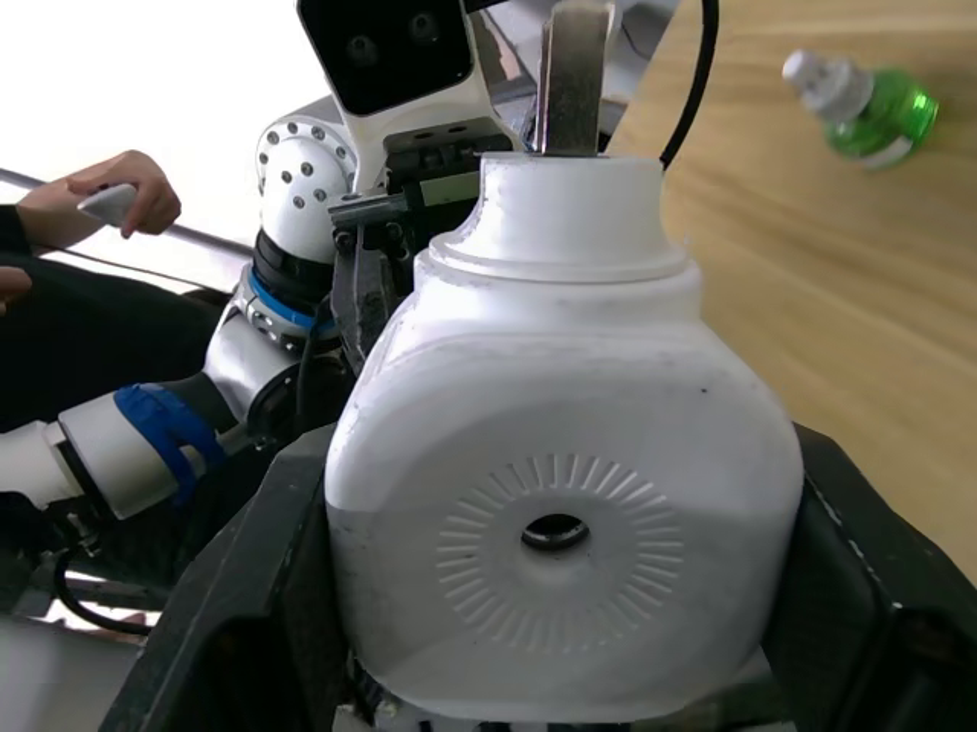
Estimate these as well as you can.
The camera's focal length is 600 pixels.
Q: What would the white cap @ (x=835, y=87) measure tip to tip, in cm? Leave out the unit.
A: 4.6
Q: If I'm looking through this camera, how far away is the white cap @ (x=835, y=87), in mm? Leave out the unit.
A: 284
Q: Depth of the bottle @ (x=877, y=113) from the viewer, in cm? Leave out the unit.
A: 29.1
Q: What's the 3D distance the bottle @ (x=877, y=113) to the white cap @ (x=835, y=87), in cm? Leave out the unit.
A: 2.7
